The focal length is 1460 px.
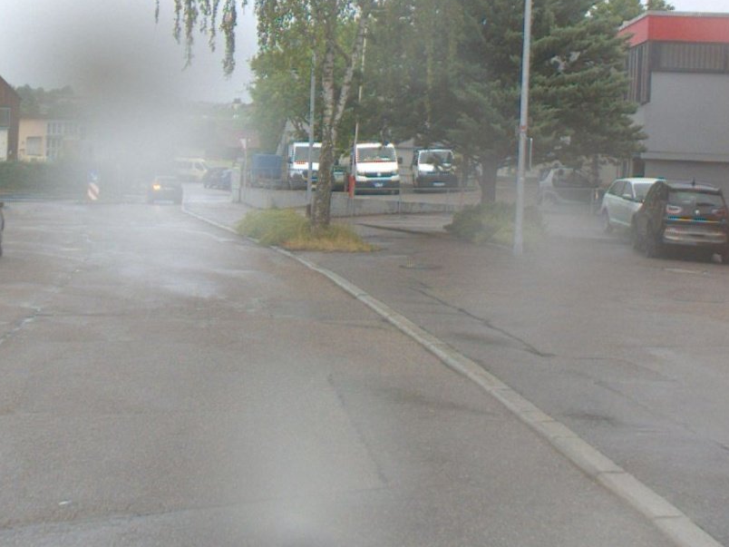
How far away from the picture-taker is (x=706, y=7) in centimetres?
4820

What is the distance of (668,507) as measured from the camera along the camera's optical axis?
275 inches

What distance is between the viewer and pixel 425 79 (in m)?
33.3

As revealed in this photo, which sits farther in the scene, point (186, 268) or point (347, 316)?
point (186, 268)

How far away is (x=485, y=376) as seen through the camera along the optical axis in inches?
461

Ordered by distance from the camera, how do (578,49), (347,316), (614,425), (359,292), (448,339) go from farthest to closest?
(578,49) > (359,292) > (347,316) > (448,339) > (614,425)

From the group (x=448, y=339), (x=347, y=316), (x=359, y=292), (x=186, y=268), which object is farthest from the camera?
(x=186, y=268)

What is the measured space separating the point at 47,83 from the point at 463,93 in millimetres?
40653

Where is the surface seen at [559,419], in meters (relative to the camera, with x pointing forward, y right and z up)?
(9.42, 1.24, -0.88)

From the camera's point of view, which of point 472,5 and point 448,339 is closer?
point 448,339

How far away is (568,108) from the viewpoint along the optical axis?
106ft

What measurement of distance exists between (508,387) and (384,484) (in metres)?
3.46

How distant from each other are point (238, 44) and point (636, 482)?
25867 mm

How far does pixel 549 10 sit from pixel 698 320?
17.1 m

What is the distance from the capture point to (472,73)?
32.9m

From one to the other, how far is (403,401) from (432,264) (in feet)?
54.2

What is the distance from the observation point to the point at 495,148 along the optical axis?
3523 centimetres

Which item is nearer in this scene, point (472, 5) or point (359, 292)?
point (359, 292)

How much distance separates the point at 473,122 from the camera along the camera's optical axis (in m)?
32.1

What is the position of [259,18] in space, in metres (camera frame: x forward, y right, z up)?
(32.73, -2.35, 5.49)

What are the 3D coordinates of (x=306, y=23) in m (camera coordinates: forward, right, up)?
(31.24, -1.23, 5.14)

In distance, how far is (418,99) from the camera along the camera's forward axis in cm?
3639

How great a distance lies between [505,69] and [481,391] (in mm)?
23701
